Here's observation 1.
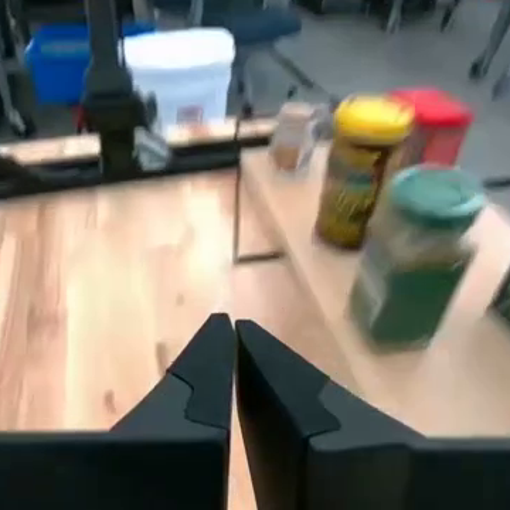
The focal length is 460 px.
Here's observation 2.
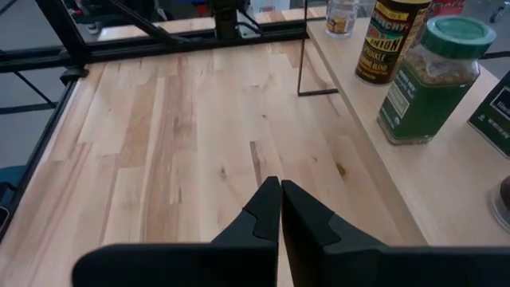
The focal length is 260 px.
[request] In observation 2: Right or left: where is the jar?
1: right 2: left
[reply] 1
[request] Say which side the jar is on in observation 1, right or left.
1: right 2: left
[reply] 1
